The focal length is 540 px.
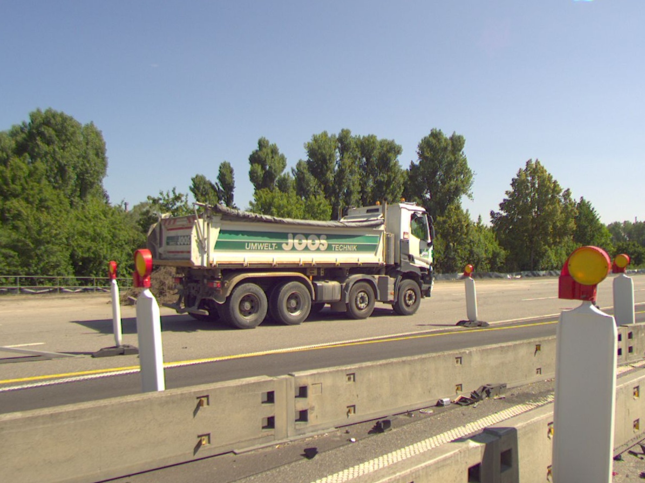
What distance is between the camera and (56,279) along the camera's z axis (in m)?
28.3

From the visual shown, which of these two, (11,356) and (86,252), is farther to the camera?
(86,252)

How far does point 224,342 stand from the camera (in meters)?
10.3

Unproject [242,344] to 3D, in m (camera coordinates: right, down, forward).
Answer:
(-1.50, 1.88, 10.00)

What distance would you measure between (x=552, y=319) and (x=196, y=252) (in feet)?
32.7

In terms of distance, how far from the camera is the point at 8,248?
27.3 m

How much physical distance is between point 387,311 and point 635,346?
362 inches

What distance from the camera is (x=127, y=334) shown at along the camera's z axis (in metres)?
11.2

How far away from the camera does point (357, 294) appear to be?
48.1ft

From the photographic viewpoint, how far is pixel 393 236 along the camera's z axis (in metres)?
15.9

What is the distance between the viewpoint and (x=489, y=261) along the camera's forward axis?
183 feet

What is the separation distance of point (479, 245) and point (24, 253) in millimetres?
38581

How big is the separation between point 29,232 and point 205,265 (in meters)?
20.6

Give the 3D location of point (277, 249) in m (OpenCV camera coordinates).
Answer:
(-1.08, 0.19, 12.99)

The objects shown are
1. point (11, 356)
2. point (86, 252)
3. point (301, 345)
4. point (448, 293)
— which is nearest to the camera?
point (11, 356)

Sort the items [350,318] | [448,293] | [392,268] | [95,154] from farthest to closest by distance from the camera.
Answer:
1. [95,154]
2. [448,293]
3. [392,268]
4. [350,318]

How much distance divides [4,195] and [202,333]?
28261mm

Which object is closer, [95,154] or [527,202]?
[527,202]

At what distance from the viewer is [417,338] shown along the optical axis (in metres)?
10.9

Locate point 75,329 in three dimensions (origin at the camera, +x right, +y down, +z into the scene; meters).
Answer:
(-5.53, 1.91, 11.76)

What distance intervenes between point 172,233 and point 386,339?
596cm

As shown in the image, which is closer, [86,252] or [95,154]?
[86,252]

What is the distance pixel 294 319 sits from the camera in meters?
13.3
